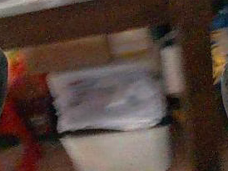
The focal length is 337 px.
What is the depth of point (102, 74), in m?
1.090
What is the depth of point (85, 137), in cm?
94.8
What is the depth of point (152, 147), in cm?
94.6
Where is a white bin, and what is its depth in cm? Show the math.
Location: (117, 148)
Opposite edges: (70, 159), (170, 149)
Apparent size = √((170 − 70)² + (159 − 149)²) = 100 px
Real size ≈ 29.9 cm
Distance = focal length × real size ÷ apparent size = 337 × 29.9 ÷ 100 = 100.8 cm
